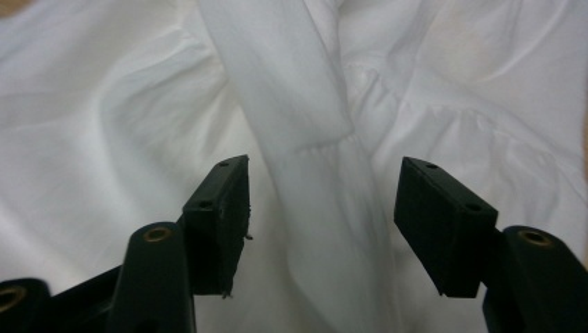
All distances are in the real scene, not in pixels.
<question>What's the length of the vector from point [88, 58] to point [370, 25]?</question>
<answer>About 19 centimeters.</answer>
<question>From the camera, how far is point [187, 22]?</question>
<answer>About 20 centimeters.</answer>
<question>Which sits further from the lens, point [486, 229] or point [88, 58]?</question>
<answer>Point [88, 58].</answer>
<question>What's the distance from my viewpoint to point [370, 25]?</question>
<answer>About 21 centimeters.</answer>
